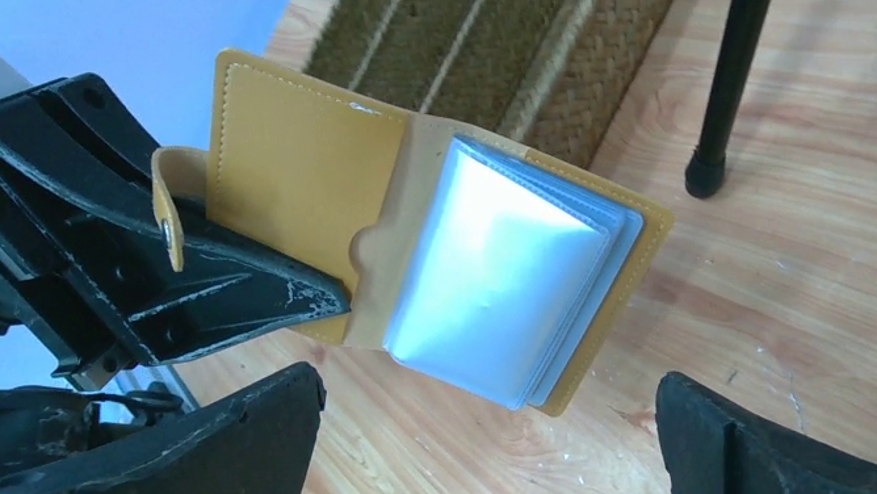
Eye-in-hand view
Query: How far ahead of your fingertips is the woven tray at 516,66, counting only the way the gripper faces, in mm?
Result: about 279 mm
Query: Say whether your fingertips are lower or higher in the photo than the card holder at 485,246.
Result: lower
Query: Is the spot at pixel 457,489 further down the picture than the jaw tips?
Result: yes
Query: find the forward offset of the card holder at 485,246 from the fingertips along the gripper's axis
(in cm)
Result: about 6.0 cm
